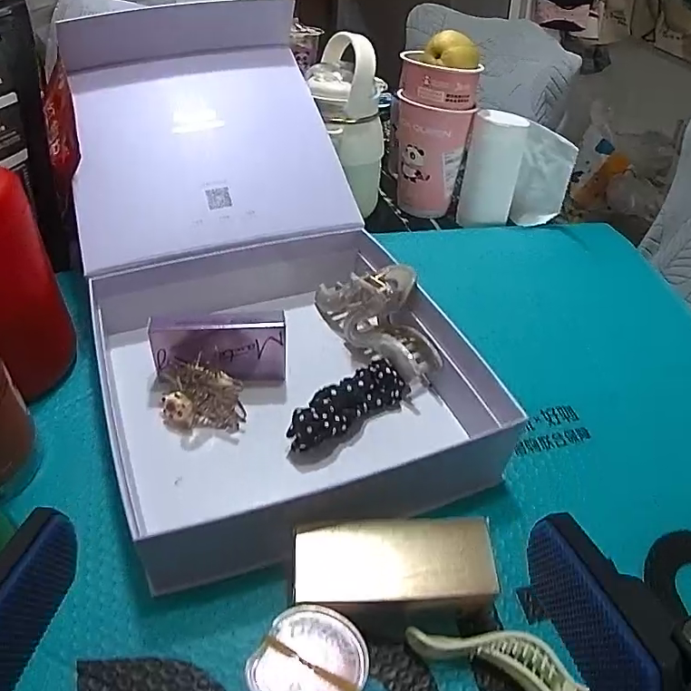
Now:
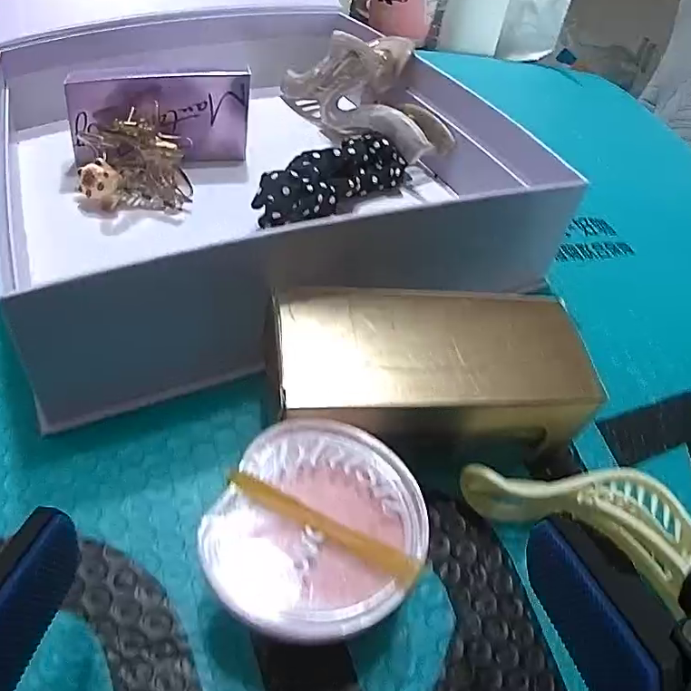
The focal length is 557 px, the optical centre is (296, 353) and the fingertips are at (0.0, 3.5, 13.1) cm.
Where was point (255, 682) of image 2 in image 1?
out of view
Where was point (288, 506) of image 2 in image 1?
[293, 653]
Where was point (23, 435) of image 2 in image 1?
[138, 596]
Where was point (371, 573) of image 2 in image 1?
out of view
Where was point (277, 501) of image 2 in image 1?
[288, 650]
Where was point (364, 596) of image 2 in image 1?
out of view
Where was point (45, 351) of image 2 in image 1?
[154, 556]
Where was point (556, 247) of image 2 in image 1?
[516, 445]
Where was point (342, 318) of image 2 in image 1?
[333, 546]
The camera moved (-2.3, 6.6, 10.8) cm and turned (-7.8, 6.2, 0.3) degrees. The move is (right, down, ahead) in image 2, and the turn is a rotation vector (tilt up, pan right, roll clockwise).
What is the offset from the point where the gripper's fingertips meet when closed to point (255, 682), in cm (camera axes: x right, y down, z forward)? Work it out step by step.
Match in image 1: out of view, so can't triangulate
Depth by eye ~ 12.6 cm
Right of the camera ~ -1.1 cm
Down from the camera ~ 8.5 cm
Offset = (right, down, depth) - fingertips = (-1.1, 8.5, 12.6) - (0.0, 3.5, 13.1) = (-1.1, 5.0, -0.5) cm
If I closed now, would that point be between the fingertips? no
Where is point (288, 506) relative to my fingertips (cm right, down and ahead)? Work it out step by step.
Match in image 1: (293, 653)
Lens distortion: too large to triangulate
Depth by eye ~ 12.5 cm
Right of the camera = (x - centre x) * depth / focal length = (288 - 296) * 12.5 / 557 = -0.2 cm
Down from the camera = (y - centre y) * depth / focal length = (506 - 353) * 12.5 / 557 = 3.4 cm
Offset = (right, down, depth) - fingertips = (-0.2, 3.4, 12.5) - (0.0, 3.5, 13.1) = (-0.2, -0.1, -0.6) cm
If I closed now, would that point be between the fingertips? yes
